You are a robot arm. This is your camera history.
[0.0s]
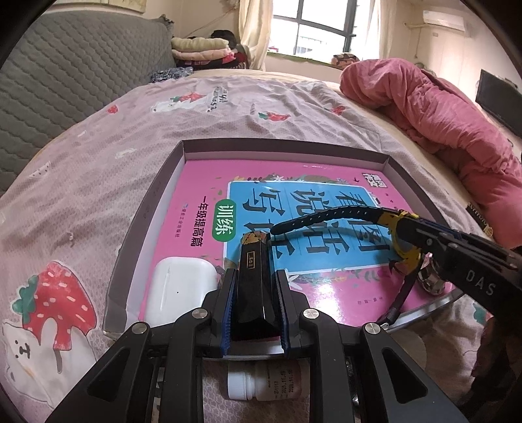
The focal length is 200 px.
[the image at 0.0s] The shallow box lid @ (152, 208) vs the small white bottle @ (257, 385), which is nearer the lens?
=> The small white bottle
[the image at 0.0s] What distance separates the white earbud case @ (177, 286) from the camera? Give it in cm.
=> 10.8 cm
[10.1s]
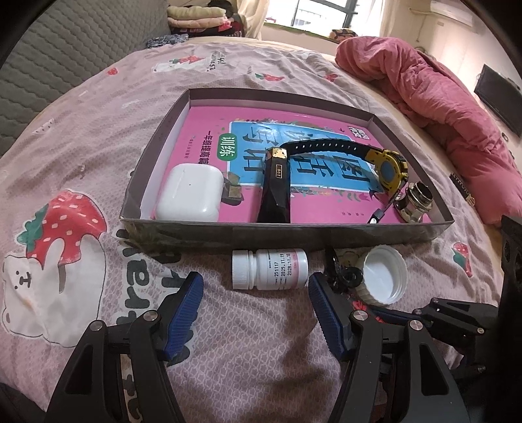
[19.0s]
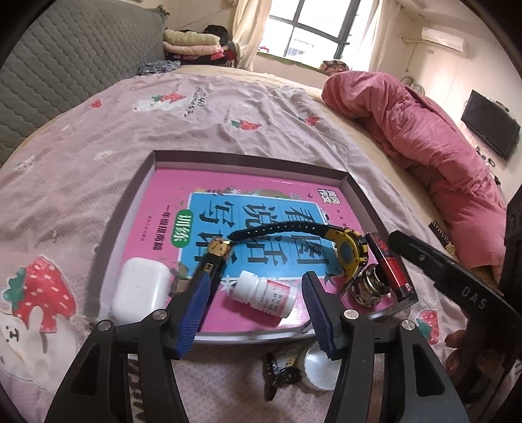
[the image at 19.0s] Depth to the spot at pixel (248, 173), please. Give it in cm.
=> 28.0 cm
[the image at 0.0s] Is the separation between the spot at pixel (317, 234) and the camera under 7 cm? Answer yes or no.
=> No
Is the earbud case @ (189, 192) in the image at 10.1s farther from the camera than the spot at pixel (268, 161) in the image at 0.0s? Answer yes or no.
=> No
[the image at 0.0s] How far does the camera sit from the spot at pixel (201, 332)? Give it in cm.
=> 7.0 cm
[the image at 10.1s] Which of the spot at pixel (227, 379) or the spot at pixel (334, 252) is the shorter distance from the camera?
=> The spot at pixel (227, 379)
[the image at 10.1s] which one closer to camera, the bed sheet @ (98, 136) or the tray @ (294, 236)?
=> The tray
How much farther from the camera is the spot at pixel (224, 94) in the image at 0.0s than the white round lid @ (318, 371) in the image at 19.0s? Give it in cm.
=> 35.9 cm
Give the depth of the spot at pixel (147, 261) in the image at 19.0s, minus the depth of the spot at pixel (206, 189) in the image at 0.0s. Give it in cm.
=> -5.8 cm
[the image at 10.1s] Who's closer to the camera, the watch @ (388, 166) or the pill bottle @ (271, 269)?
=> The pill bottle
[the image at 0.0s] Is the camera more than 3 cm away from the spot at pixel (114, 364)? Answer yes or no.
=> Yes
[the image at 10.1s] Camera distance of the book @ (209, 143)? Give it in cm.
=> 19.3 cm
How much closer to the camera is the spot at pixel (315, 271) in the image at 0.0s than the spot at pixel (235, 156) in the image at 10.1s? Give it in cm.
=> 4.2 cm
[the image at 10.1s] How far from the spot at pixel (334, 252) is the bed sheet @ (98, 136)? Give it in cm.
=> 29.0 cm
